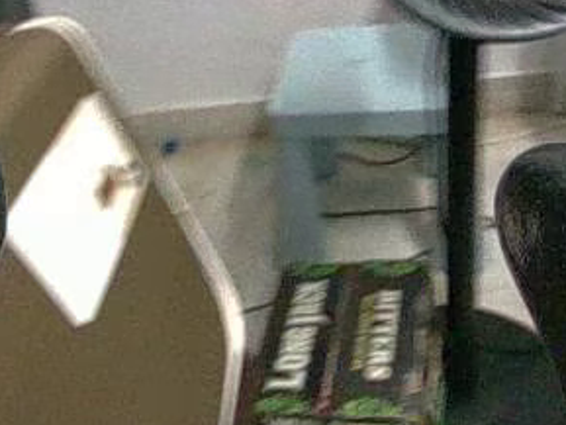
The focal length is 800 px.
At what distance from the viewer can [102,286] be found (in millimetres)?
319

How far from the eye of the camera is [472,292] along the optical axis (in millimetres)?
925

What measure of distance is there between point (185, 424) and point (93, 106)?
0.481 ft

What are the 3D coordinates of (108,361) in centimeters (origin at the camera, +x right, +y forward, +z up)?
(-6.7, 31.0, -5.7)

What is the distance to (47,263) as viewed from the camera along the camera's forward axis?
0.934 ft

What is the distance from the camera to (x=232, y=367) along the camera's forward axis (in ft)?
1.409

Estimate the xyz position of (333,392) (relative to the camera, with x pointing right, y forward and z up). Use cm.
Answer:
(5.2, 88.3, -19.0)

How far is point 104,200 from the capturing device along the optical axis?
0.336 m

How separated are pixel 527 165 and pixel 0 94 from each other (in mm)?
242

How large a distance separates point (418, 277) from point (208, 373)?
611 millimetres

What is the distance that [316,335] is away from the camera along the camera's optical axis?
94.3cm

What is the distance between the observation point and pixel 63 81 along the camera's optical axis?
0.330m

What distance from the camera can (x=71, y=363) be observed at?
28.5 centimetres

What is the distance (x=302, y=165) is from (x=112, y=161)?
0.821 metres

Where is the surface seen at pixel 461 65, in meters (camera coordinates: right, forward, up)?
(0.168, 0.766, 0.140)

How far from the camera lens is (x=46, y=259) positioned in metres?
0.285
